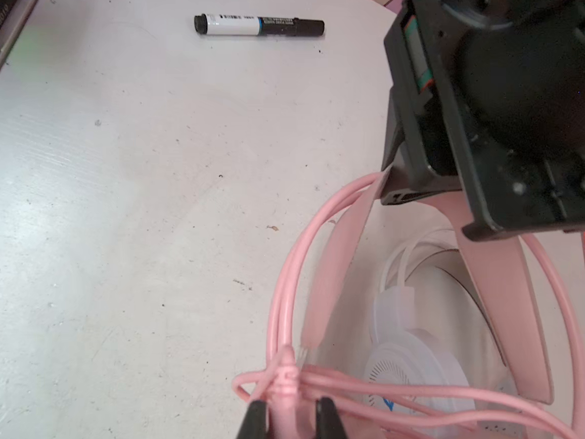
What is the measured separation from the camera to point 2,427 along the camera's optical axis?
0.21m

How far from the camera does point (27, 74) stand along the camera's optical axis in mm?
269

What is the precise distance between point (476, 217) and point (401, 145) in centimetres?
4.8

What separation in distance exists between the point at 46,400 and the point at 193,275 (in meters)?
0.12

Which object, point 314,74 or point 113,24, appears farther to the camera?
point 314,74

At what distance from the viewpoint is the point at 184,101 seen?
1.029ft

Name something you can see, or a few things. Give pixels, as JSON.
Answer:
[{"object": "white headphones", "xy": [409, 367]}, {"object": "pink headphones", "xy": [495, 264]}]

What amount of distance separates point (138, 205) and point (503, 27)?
0.849 feet

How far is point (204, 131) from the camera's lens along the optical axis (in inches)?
12.35

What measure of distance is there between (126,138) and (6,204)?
0.308ft

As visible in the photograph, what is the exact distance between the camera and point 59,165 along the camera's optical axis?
0.26 m

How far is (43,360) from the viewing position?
0.741ft

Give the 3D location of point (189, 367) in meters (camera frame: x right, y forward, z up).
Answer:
(-0.078, 0.258, -0.106)

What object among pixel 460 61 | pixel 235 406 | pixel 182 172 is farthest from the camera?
pixel 182 172

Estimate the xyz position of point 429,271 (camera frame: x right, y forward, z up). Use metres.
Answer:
(0.149, 0.372, -0.054)

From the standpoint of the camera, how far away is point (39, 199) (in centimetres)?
25.0

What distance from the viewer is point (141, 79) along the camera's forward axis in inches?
11.95

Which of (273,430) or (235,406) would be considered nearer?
(273,430)
